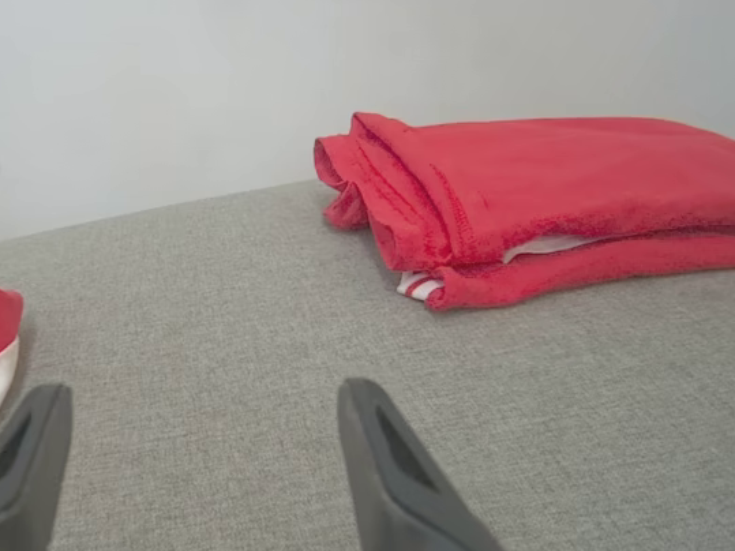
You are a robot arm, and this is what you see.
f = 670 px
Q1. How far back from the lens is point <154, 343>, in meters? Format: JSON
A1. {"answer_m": 0.267}

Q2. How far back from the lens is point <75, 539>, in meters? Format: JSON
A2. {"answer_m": 0.179}

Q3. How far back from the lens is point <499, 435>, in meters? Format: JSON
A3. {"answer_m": 0.221}

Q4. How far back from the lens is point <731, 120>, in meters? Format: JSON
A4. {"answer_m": 0.717}

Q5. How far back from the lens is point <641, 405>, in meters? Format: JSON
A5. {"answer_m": 0.234}

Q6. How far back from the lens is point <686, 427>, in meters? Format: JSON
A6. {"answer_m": 0.225}

